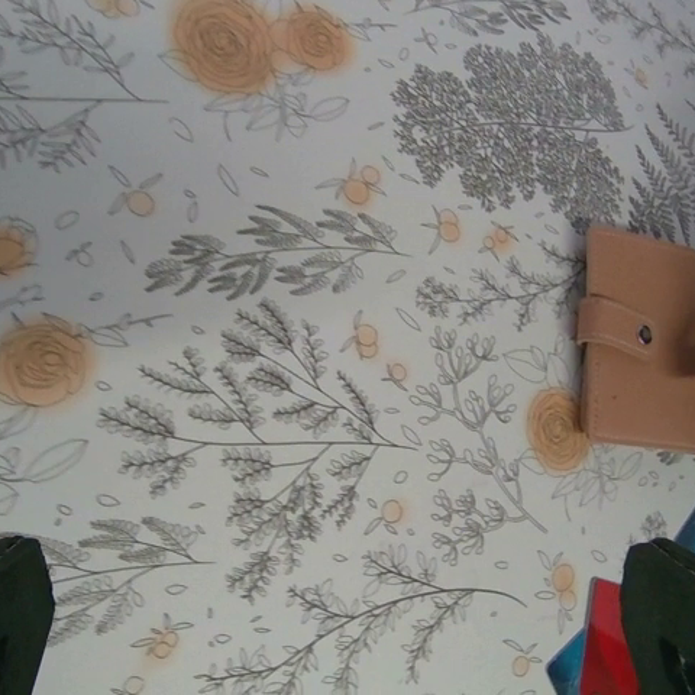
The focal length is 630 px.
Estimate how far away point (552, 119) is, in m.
0.320
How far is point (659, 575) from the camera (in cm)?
8.4
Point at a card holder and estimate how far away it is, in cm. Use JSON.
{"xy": [640, 307], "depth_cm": 30.3}
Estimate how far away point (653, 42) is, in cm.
36.9
